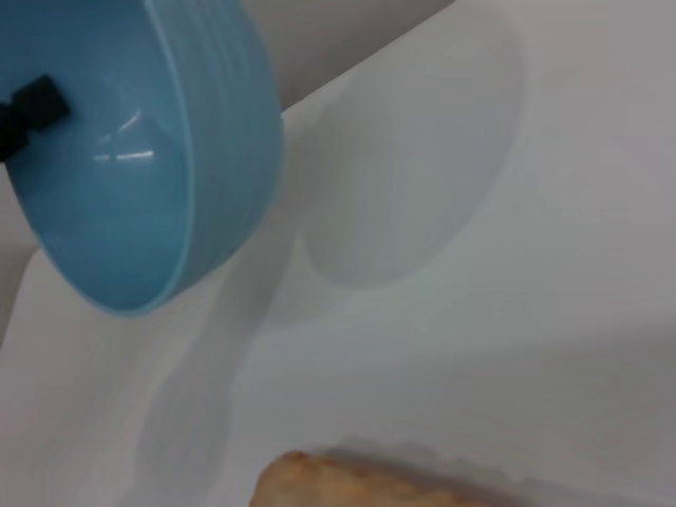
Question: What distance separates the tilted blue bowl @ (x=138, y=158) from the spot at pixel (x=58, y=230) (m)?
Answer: Best guess: 0.055m.

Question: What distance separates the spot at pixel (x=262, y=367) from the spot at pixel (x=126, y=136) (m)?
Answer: Best guess: 0.161m.

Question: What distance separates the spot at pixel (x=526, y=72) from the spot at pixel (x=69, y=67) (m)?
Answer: Best guess: 0.232m.

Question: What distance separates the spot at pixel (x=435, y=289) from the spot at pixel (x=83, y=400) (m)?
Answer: Best guess: 0.358m.

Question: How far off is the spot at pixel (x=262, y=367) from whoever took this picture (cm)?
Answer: Around 40.4cm.

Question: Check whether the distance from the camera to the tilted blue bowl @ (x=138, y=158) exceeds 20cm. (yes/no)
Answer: yes

